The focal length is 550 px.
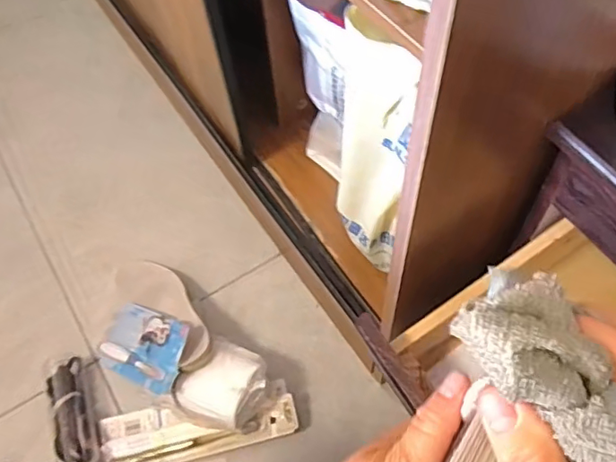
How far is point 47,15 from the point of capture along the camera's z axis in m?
1.207

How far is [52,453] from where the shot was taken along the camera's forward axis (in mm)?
684

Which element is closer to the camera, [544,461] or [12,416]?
[544,461]

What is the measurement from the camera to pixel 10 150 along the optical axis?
990 millimetres

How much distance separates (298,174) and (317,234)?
0.108 metres

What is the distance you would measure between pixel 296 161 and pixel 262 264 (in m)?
0.162

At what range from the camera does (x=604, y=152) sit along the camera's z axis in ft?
1.257

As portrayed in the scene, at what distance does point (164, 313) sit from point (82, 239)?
21.9cm

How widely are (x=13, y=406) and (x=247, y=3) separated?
0.594m

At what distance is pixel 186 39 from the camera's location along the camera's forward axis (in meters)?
0.750

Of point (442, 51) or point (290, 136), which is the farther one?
point (290, 136)

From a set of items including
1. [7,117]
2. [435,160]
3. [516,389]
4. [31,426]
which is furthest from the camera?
[7,117]

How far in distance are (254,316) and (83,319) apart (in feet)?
0.801

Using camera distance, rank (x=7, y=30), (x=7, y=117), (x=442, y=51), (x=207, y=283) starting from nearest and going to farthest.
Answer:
(x=442, y=51), (x=207, y=283), (x=7, y=117), (x=7, y=30)

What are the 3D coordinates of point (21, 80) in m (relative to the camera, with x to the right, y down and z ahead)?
(-0.551, -0.292, 1.110)

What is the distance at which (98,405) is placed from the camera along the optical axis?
0.743 meters

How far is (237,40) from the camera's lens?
650 millimetres

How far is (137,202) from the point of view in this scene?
2.931 feet

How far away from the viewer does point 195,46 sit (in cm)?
73.8

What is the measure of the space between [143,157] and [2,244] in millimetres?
257

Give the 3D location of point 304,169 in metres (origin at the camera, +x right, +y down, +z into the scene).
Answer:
(-0.005, -0.091, 0.812)

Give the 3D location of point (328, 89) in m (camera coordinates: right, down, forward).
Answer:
(0.026, -0.172, 0.668)

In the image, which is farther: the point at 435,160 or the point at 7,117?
the point at 7,117
